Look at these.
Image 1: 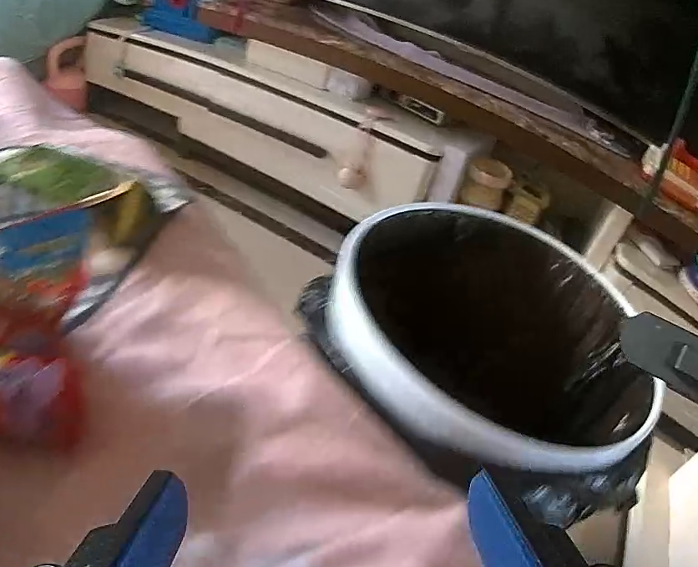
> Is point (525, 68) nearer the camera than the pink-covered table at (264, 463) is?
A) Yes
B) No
B) No
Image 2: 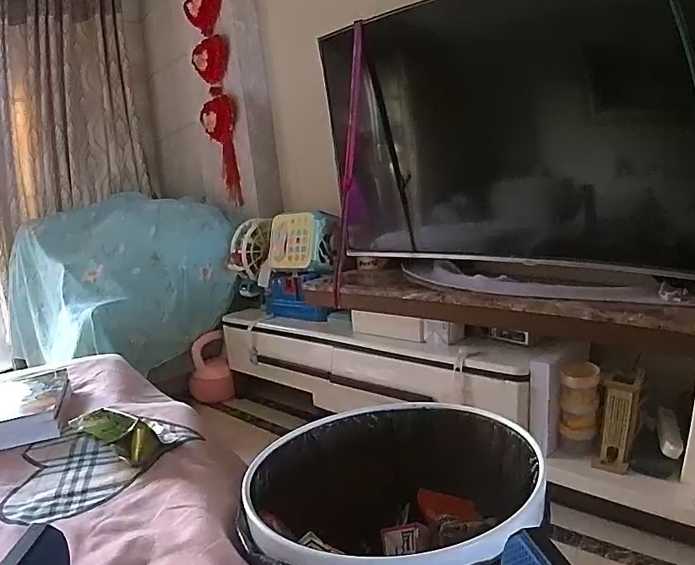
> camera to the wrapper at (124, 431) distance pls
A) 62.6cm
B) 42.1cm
B) 42.1cm
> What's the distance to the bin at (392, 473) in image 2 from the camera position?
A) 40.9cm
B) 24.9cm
A) 40.9cm
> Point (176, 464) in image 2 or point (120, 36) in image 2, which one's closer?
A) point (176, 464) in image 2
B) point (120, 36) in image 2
A) point (176, 464) in image 2
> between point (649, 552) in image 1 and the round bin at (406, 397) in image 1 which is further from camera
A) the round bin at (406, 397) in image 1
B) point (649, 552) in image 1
B) point (649, 552) in image 1
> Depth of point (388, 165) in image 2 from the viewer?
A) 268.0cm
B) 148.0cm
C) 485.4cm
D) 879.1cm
B) 148.0cm
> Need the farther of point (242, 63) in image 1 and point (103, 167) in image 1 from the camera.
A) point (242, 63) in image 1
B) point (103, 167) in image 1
A) point (242, 63) in image 1
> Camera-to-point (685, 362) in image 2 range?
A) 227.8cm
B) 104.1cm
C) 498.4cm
B) 104.1cm
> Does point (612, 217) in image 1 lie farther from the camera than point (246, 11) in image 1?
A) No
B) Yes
A) No
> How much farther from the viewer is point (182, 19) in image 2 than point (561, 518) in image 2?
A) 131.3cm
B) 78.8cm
A) 131.3cm
